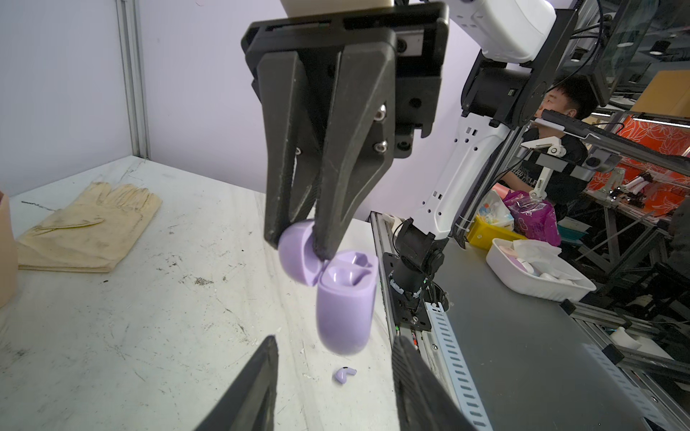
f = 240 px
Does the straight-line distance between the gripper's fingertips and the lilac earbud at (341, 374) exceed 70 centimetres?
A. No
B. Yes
A
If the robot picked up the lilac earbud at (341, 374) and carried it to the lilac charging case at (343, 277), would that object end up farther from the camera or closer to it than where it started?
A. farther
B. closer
B
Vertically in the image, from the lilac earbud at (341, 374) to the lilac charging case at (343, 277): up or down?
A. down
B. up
B
